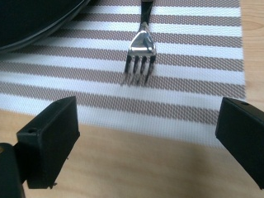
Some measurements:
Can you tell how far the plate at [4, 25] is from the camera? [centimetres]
18.8 centimetres
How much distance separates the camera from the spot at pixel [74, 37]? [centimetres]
17.7 centimetres
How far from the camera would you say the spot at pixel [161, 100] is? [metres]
0.137 metres
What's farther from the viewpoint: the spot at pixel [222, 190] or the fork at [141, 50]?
the fork at [141, 50]
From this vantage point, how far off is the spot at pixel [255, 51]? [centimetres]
14.3 centimetres
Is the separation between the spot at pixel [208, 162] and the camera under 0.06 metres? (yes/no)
no
